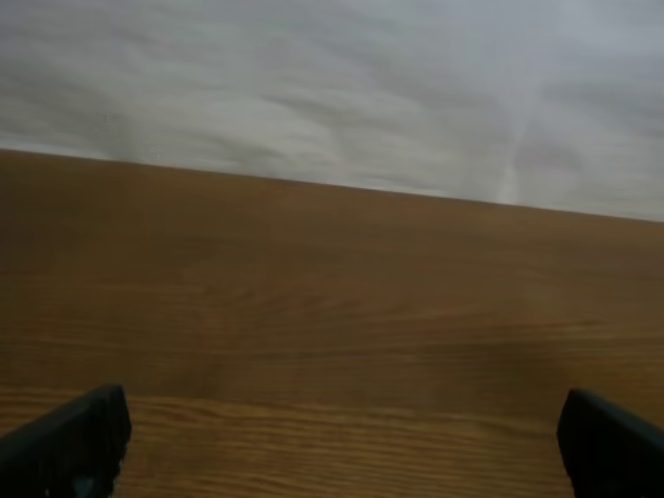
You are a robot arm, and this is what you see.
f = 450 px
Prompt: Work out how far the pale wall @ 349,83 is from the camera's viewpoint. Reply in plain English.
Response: Roughly 565 mm.

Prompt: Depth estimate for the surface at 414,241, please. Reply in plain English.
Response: It's roughly 526 mm from the lens.

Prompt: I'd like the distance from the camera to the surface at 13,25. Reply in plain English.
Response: Looks like 519 mm.

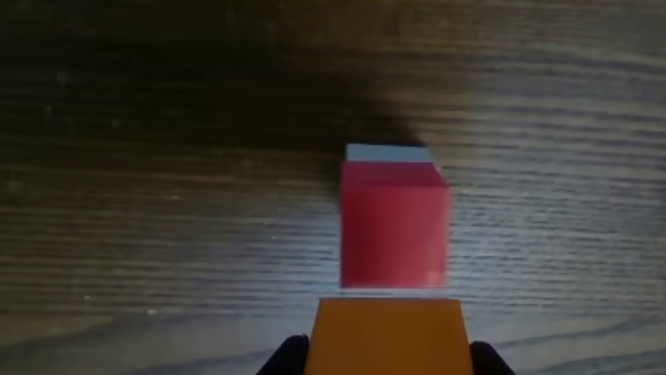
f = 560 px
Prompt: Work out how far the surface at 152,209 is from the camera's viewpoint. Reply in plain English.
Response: Roughly 187 mm.

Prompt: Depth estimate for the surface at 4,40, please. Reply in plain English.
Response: It's roughly 174 mm from the lens.

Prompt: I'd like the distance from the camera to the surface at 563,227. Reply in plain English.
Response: Looks like 186 mm.

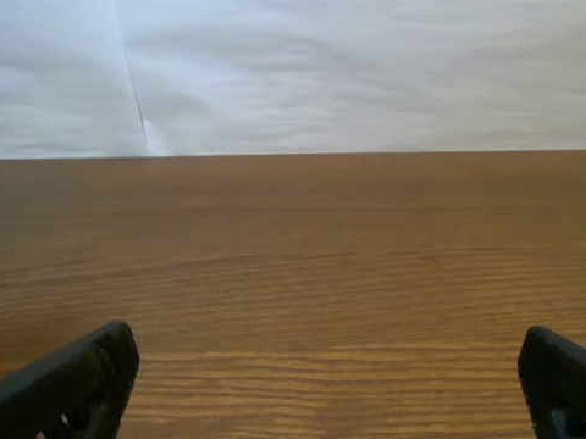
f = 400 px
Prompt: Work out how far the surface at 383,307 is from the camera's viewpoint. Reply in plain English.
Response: Roughly 345 mm.

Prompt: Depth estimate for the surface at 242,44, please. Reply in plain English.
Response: It's roughly 548 mm from the lens.

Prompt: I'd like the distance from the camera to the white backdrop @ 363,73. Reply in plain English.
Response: Looks like 563 mm.

